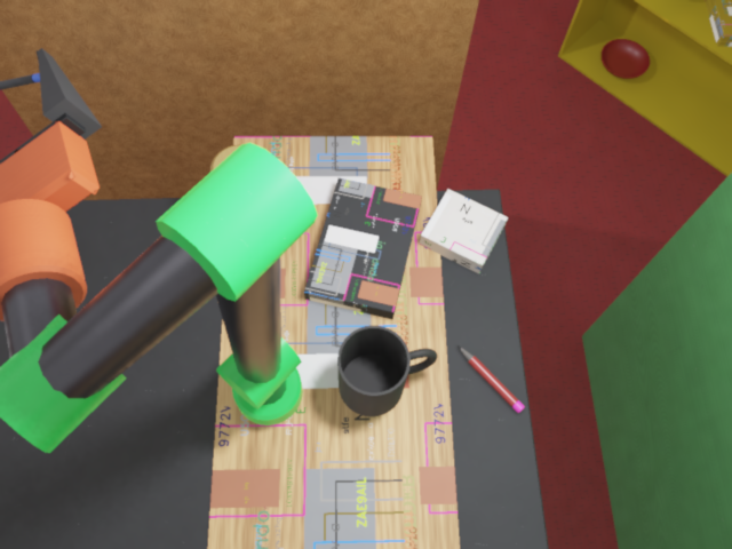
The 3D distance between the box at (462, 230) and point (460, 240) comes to 0.015 m.
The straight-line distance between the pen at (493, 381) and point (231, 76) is 0.733 m.
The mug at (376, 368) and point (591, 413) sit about 0.847 m from each other.
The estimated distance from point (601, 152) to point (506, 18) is 0.475 m.
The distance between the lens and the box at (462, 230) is 0.922 m.
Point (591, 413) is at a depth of 1.551 m.
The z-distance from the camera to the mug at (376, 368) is 0.871 m.
